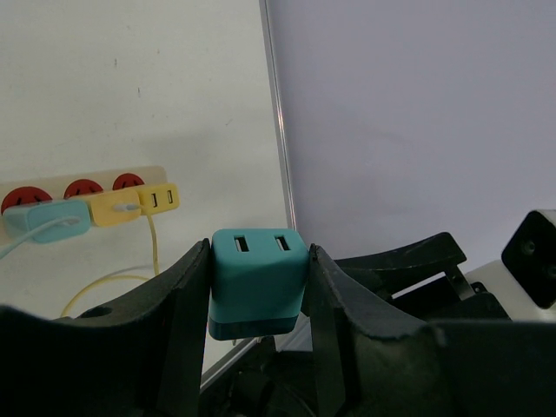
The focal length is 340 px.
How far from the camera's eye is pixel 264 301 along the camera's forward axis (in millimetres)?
144

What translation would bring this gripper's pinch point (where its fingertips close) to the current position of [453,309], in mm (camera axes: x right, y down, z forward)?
(108, 40, 46)

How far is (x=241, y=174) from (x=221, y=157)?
50 mm

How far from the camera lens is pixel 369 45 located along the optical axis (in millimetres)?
565

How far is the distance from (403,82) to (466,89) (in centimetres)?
9.4

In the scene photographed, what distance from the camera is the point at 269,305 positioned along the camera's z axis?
146mm

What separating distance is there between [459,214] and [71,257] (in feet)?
1.790

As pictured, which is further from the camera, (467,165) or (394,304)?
(467,165)

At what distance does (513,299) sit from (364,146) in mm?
448

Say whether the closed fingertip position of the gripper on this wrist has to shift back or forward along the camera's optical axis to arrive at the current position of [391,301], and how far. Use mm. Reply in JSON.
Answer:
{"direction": "forward", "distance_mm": 62}

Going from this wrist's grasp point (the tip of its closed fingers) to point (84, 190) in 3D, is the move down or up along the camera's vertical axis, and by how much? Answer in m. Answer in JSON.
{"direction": "up", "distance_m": 0.036}

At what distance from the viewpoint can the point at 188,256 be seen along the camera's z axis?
124 millimetres

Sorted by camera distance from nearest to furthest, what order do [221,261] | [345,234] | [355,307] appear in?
[355,307] < [221,261] < [345,234]

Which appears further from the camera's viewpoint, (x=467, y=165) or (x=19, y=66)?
(x=467, y=165)

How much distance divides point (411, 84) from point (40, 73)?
0.500 metres

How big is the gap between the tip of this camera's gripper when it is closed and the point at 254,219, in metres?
0.411

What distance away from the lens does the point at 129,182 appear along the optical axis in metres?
0.344

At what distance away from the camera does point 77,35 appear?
0.328 m

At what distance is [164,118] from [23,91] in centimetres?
14.8

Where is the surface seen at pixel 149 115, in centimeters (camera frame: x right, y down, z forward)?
(-14.8, -11.1, 39.6)

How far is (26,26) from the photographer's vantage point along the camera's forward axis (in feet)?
0.961

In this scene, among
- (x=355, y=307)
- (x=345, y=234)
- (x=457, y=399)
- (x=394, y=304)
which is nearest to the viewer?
(x=457, y=399)

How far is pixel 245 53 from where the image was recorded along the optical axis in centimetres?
54.0

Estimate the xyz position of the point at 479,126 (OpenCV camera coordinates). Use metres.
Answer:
(0.305, -0.127, 0.507)

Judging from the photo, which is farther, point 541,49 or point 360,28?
point 360,28

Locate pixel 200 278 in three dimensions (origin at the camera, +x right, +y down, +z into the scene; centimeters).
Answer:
(-2.6, 2.3, 11.6)

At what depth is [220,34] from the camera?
492 mm
